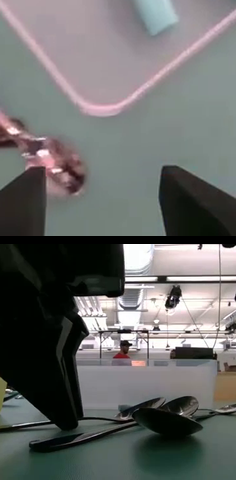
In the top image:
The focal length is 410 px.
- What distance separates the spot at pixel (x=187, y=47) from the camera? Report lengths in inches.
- The camera is 10.1in from the spot at pixel (x=187, y=47).
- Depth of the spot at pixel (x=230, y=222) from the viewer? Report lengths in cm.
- 7.7cm, roughly.
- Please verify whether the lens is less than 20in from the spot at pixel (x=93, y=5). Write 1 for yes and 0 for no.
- 1
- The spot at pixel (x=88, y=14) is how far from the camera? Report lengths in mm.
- Approximately 259mm.
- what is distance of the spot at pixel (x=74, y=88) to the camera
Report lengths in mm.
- Somewhere near 250mm.
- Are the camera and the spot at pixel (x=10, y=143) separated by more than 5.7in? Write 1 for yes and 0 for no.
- 1
